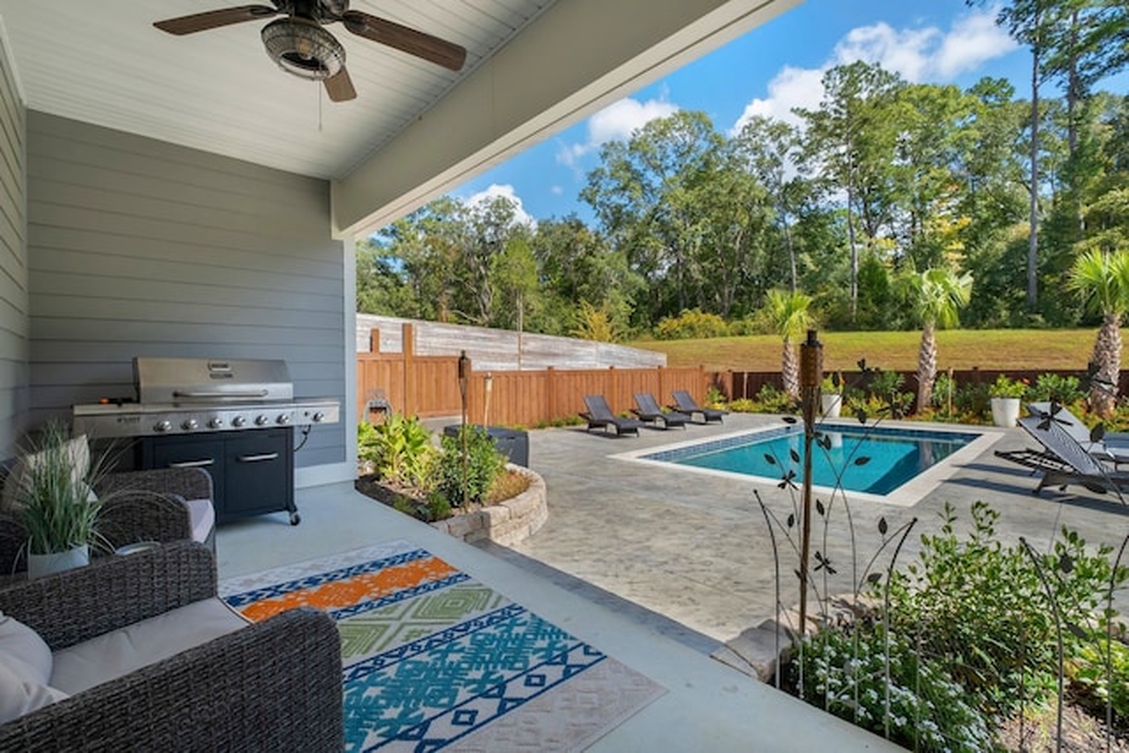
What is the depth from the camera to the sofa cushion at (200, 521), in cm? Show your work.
Opposite edges: (198, 499), (205, 542)
True span across the view ~ 20.6 cm
Span in pixels = sqrt((205 - 198)**2 + (542 - 499)**2) = 44 px
Focal length ~ 530 px
Depth = focal length * true span / span in pixels = 530 * 20.6 / 44 = 248.1 cm
